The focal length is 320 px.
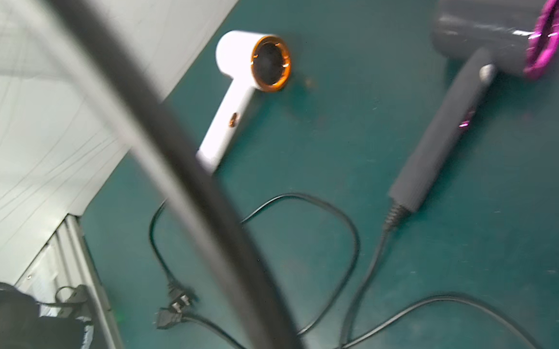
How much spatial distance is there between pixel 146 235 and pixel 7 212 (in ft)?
1.068

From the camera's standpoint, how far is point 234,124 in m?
0.541

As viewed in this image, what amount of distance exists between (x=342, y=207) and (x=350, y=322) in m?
0.124

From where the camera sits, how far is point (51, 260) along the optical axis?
0.742 metres

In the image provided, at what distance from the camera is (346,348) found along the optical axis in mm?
308

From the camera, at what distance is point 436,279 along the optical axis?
286 mm

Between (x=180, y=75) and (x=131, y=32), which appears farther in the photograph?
(x=180, y=75)

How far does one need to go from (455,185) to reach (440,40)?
0.154 meters

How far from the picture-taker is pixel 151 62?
0.742 m

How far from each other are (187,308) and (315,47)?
0.420m

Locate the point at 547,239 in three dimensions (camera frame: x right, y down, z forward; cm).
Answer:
(23.3, 5.3, 24.7)

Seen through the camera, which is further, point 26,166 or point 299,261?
point 26,166

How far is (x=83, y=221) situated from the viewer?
74.0 cm

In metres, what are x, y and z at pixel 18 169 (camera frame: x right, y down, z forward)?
(-0.481, -0.003, 0.704)

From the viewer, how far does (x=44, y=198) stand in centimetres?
74.3

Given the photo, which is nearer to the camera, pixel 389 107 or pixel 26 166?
pixel 389 107

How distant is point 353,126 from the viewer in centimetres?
42.9

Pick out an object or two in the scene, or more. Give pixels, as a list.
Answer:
- black cord (155, 241)
- magenta ring (534, 53)
